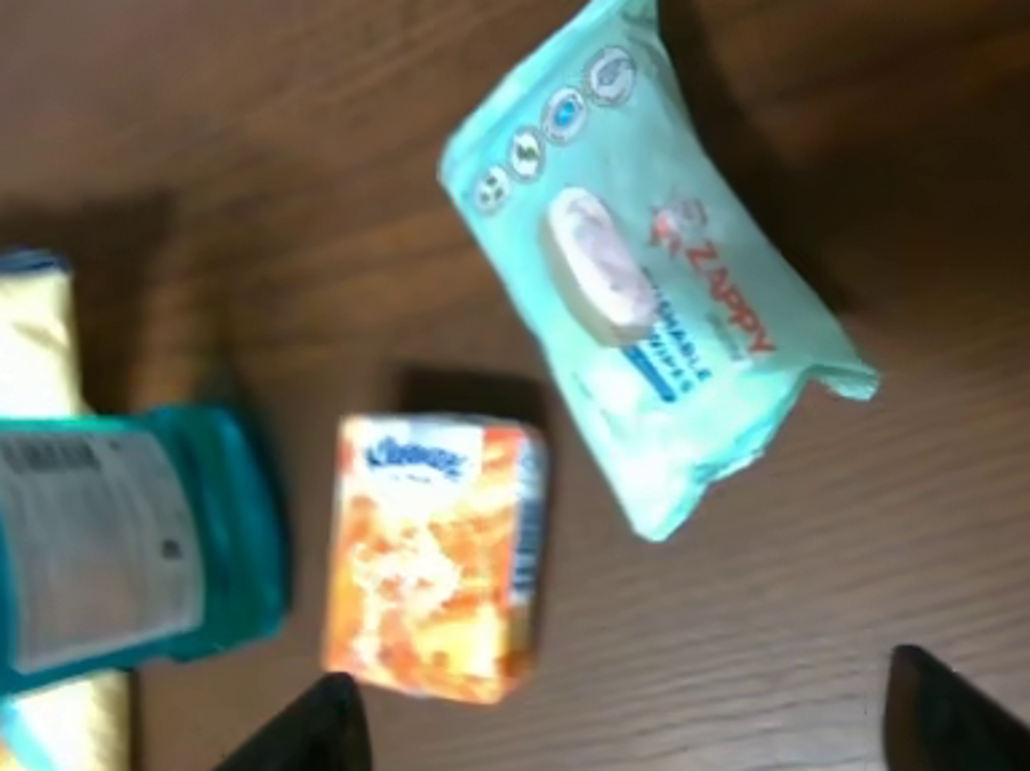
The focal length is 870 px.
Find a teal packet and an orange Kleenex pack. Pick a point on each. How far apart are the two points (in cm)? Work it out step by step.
Teal packet: at (683, 330), depth: about 20.2 cm
Orange Kleenex pack: at (440, 475), depth: about 23.6 cm
Difference in the image plane: about 7.2 cm
Depth difference = 23.6 - 20.2 = 3.4 cm
Straight-line distance = sqrt(difference in the image plane^2 + depth difference^2) = sqrt(7.2^2 + 3.4^2) = 8.0 cm
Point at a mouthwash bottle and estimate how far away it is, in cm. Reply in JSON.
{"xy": [1, 555], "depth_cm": 18.9}
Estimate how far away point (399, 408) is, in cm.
27.1
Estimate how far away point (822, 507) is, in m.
0.232
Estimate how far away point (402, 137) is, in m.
0.274
